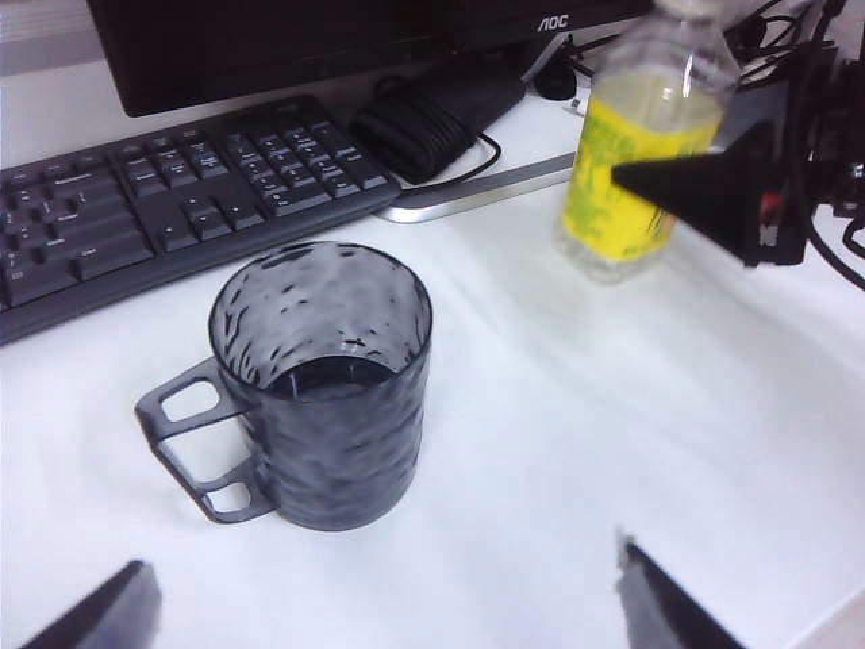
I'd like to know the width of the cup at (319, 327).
Approximately 0.082 m

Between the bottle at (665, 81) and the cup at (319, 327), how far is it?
Approximately 0.196 m

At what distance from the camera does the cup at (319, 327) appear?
Approximately 0.265 m

